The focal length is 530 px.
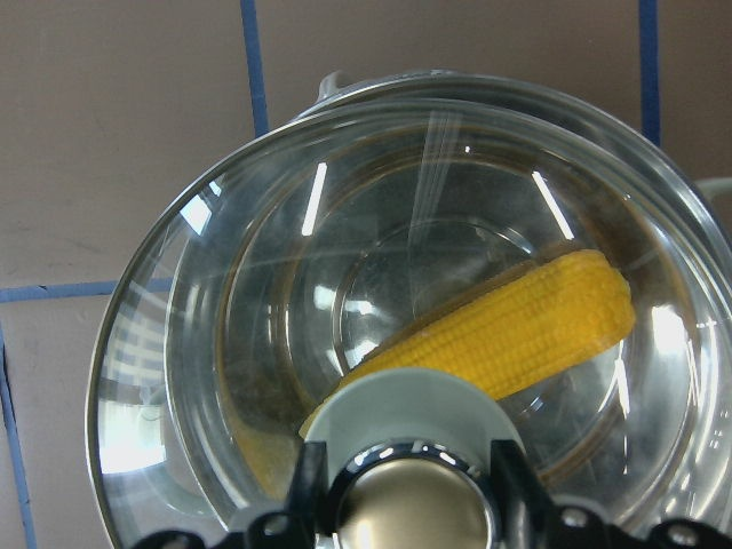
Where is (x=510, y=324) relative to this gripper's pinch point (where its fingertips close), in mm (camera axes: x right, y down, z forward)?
(52, -36, 83)

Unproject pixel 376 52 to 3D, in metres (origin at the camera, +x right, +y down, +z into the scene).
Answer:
(0.002, -0.137, 0.331)

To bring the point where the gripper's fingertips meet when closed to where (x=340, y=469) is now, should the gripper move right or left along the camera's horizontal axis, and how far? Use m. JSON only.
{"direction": "left", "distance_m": 0.019}

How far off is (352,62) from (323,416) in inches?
9.85

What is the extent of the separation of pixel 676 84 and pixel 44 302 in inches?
17.93

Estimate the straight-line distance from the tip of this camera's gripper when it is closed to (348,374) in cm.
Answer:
13.4

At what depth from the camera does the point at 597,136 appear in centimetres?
18.7

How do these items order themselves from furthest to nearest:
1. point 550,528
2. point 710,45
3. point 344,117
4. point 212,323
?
1. point 710,45
2. point 212,323
3. point 344,117
4. point 550,528

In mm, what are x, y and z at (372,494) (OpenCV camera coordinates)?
(0, 56, 133)

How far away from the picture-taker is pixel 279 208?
0.23m

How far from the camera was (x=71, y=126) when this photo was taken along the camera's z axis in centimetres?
37.9

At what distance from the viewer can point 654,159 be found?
7.22 inches

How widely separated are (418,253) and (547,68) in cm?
13.7

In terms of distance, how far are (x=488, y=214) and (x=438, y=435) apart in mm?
151

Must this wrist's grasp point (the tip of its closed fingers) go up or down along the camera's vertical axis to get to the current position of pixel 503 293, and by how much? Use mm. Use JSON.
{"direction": "up", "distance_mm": 49}

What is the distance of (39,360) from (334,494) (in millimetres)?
371

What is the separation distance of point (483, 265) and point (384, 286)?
56 millimetres

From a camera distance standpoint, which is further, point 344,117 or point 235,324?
point 235,324

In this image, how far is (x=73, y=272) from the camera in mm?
394

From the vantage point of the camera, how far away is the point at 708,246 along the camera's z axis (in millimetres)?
184

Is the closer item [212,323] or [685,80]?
[212,323]

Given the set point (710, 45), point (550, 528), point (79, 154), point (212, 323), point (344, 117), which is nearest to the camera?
point (550, 528)

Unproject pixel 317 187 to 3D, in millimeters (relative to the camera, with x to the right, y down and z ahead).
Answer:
(-25, -38, 236)

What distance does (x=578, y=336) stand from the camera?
236 mm

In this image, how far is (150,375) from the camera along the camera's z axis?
22.2cm

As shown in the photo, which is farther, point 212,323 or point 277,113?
point 277,113

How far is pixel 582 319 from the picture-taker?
23.4 cm
